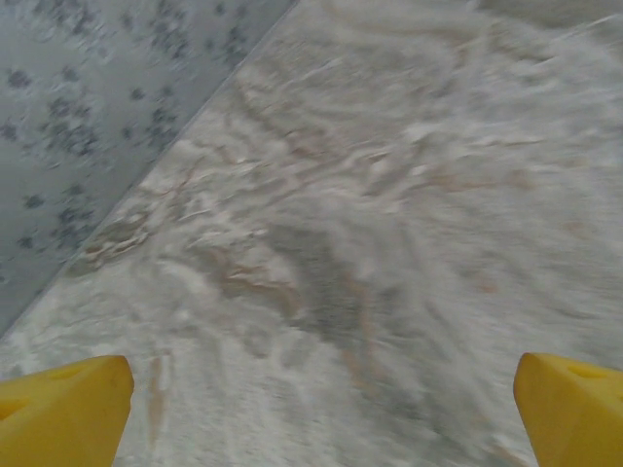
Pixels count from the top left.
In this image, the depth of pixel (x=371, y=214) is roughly 9 inches.
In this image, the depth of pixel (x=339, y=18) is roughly 13 inches.
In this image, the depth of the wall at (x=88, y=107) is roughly 11 inches.
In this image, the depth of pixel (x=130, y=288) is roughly 10 inches.
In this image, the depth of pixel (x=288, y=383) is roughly 8 inches.
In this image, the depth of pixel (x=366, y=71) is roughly 12 inches.
